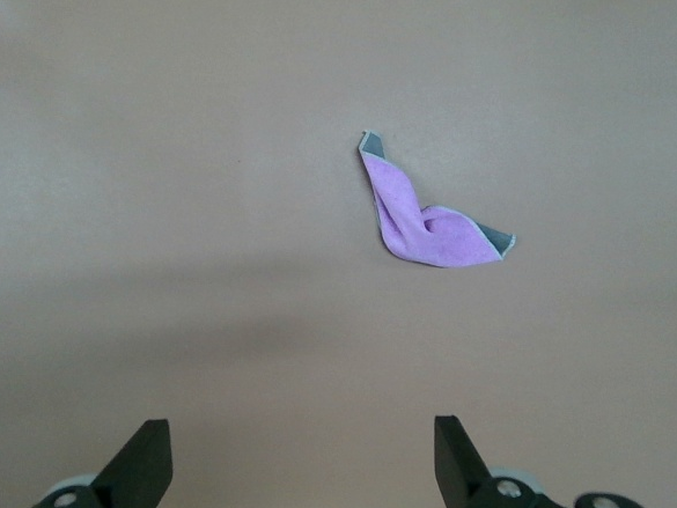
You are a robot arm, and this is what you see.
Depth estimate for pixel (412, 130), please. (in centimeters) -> ~58.3 cm
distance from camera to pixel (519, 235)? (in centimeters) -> ~59.9 cm
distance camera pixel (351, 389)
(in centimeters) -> ~61.6 cm
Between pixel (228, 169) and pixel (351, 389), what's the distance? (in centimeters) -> ~33.9 cm
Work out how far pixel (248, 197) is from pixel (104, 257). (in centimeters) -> ~20.9 cm
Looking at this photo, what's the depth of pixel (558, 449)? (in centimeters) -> ~63.1 cm
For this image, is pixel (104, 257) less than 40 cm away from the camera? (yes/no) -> no
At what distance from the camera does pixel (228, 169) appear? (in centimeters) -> ~58.3 cm
